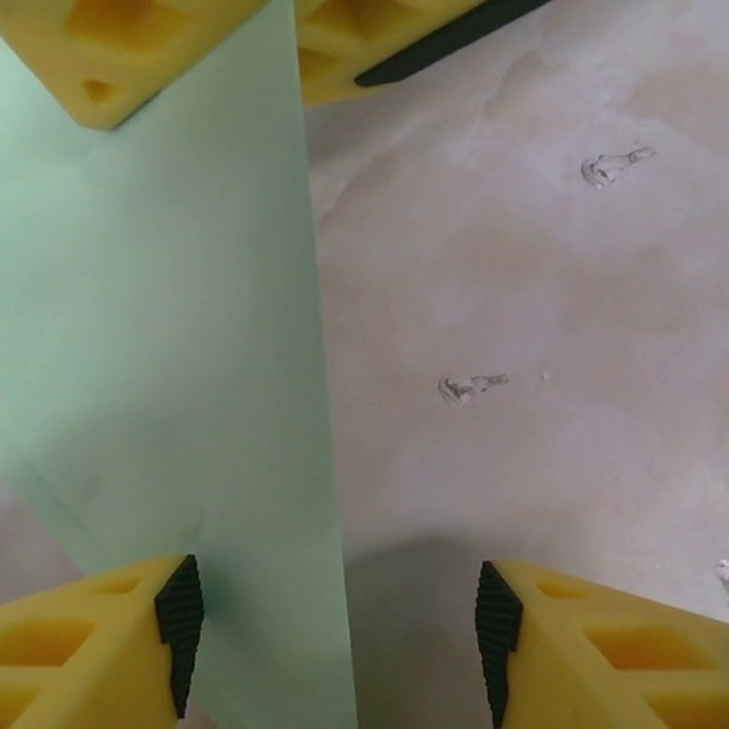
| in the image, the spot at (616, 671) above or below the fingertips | below |
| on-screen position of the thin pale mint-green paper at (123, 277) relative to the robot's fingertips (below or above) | above |
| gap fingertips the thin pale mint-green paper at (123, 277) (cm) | 7.5 |
